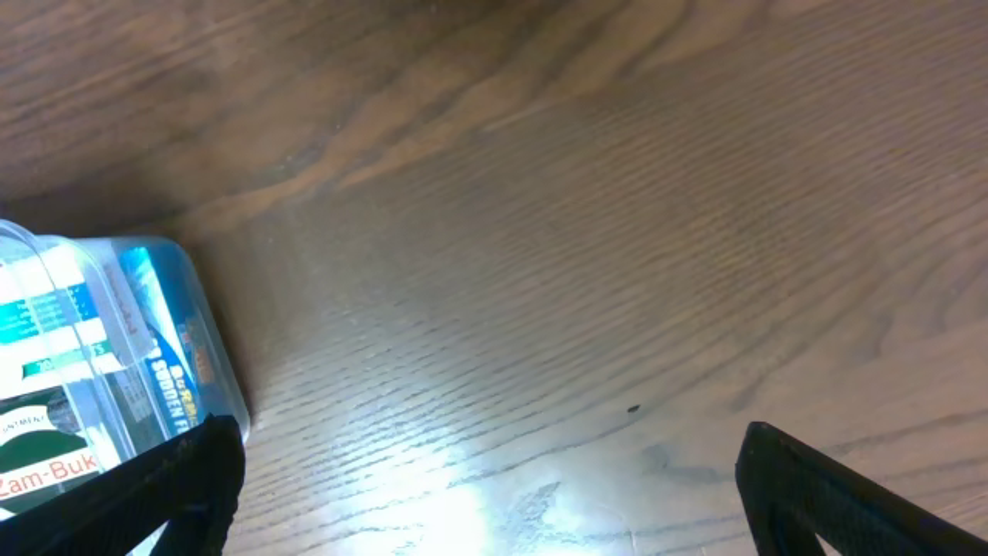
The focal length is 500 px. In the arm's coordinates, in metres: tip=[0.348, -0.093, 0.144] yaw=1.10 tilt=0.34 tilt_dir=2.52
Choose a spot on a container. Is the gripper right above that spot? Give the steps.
Container: pixel (115, 363)
Spot straight below the gripper: (474, 315)
Error right in the picture ≈ -0.141 m
Error up in the picture ≈ -0.010 m
Picture right, in the arm's axes = (cos(yaw), sin(yaw)) = (cos(1.10), sin(1.10)) = (0.454, 0.891)
Picture up, in the arm's axes = (-sin(yaw), cos(yaw)) = (-0.891, 0.454)
Move = error right × picture right + error up × picture up = -0.141 × (0.454, 0.891) + (-0.010) × (-0.891, 0.454) = (-0.055, -0.130) m
Goal = tip + move = (0.348, -0.093) + (-0.055, -0.130) = (0.293, -0.223) m
Distance to move = √((-0.055)² + (-0.130)²) = 0.141 m
Lined up (within 0.02 m)? 0.141 ≥ 0.02, so no
